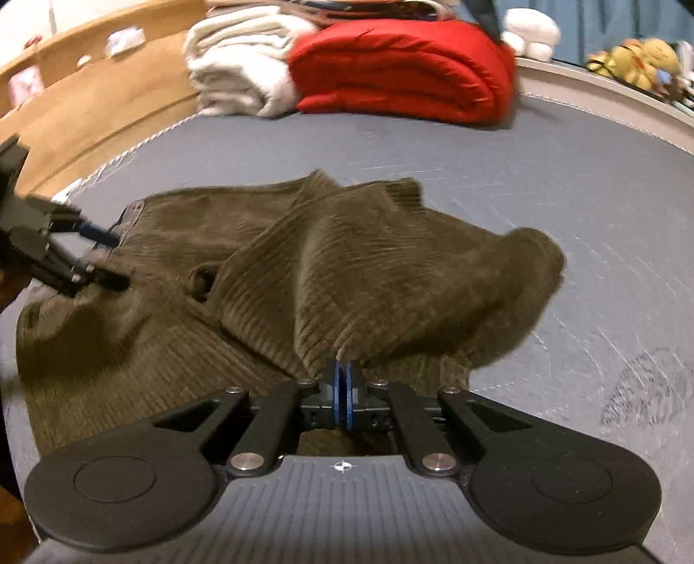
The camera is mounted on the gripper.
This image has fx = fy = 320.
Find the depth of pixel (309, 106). 79.4cm.
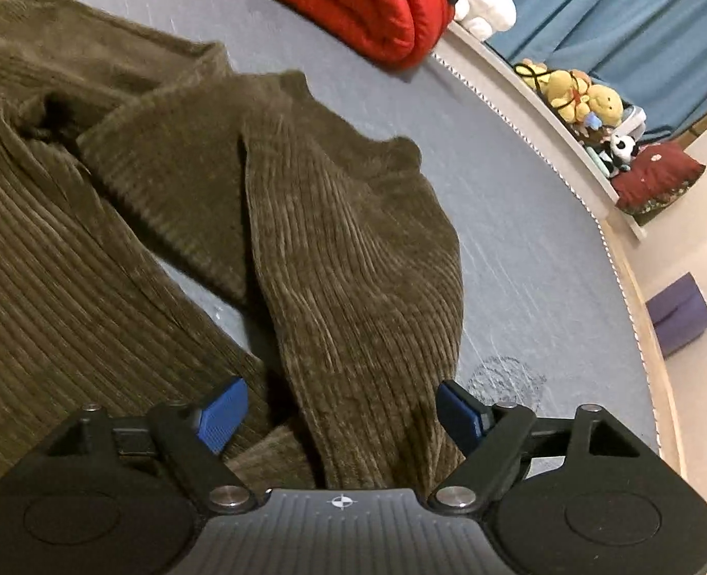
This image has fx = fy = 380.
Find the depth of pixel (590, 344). 52.5cm.
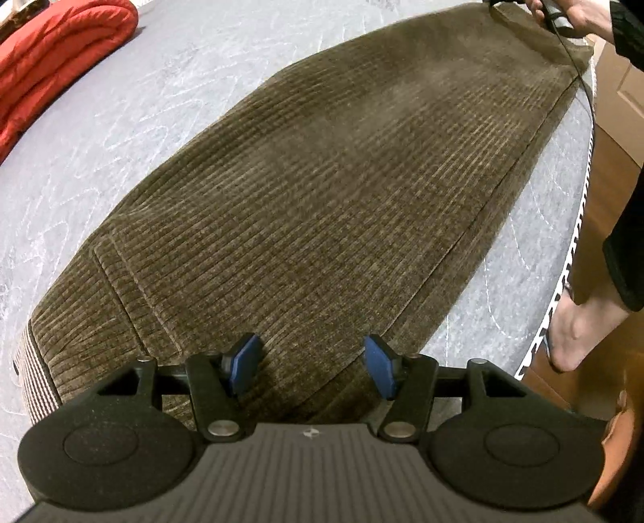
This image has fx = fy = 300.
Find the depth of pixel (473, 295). 16.1cm.
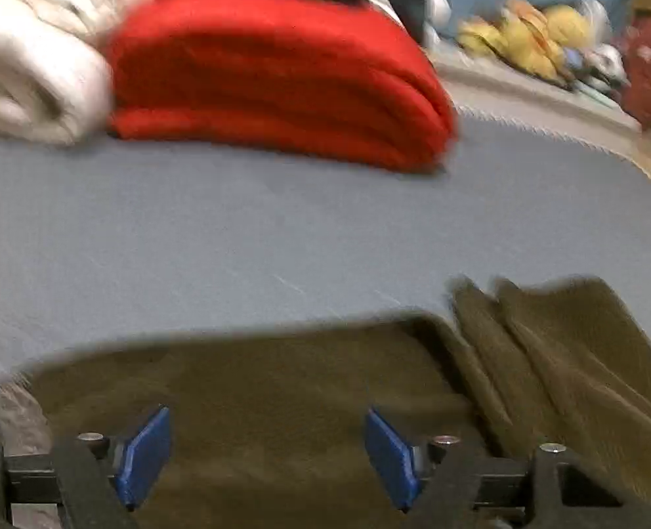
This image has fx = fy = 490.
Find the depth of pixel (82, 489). 7.1cm.
